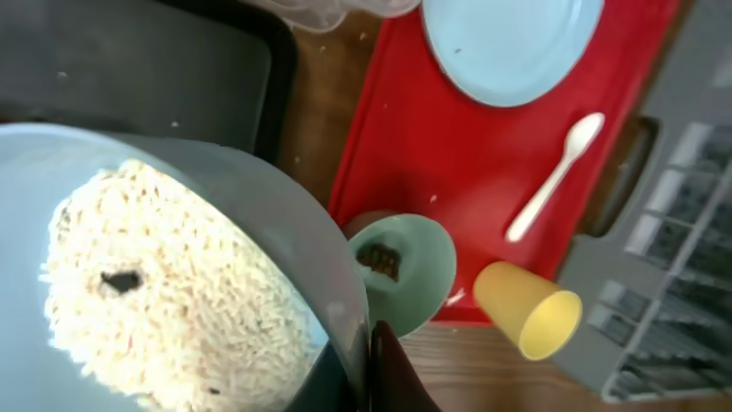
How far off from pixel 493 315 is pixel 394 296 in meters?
0.109

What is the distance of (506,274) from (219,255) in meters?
0.336

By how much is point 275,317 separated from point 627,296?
1.448 feet

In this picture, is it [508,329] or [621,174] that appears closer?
[508,329]

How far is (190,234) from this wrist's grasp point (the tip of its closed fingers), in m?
0.058

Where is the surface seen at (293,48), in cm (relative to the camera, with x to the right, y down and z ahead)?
(-4.4, -9.6, 22.3)

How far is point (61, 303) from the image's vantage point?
0.353 feet

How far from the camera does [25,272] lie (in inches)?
4.10

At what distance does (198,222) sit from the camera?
10.8cm

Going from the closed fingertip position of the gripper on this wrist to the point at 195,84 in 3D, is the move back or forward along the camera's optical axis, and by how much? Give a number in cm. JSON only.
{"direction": "forward", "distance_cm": 14.4}

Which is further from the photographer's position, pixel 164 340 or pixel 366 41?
pixel 366 41

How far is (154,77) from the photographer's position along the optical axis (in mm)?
229

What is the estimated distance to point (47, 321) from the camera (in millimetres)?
107

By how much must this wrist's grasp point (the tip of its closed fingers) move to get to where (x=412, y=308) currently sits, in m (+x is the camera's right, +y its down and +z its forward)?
(0.043, 0.059, 0.244)

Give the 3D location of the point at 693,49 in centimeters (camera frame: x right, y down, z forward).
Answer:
(35.0, -16.8, 39.3)

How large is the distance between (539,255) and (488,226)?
97 mm

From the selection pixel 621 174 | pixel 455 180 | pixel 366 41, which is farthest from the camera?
pixel 621 174

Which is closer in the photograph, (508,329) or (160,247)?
(160,247)

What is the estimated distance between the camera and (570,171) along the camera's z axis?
40.7 centimetres

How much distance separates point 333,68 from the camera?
0.273m

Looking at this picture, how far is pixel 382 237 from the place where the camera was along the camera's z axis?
317 mm

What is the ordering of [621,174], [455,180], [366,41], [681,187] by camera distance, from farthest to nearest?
[621,174] → [681,187] → [455,180] → [366,41]

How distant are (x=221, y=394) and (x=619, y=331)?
447 mm

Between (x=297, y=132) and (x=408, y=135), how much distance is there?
0.094 metres

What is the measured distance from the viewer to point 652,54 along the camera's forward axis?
1.234 ft

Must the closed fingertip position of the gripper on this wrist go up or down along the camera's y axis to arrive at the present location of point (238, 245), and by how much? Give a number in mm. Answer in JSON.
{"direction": "up", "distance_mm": 22}

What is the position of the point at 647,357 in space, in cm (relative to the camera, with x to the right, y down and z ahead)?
(42.7, 22.8, 55.7)
